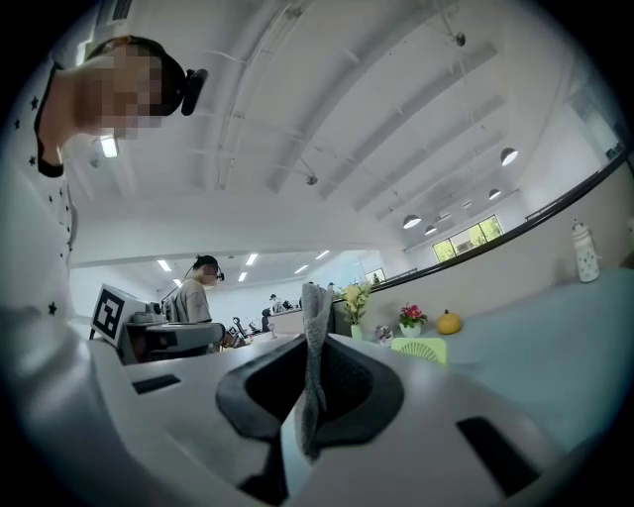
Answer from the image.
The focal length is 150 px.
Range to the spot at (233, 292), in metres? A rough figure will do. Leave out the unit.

5.3

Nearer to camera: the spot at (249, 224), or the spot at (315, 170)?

spot at (249, 224)

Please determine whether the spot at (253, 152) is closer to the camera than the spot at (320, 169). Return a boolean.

true

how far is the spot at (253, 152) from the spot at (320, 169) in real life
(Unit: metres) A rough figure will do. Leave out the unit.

1.5

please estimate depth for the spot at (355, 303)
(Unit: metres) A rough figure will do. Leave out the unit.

0.6

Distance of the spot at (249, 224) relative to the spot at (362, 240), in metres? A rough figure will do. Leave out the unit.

3.2

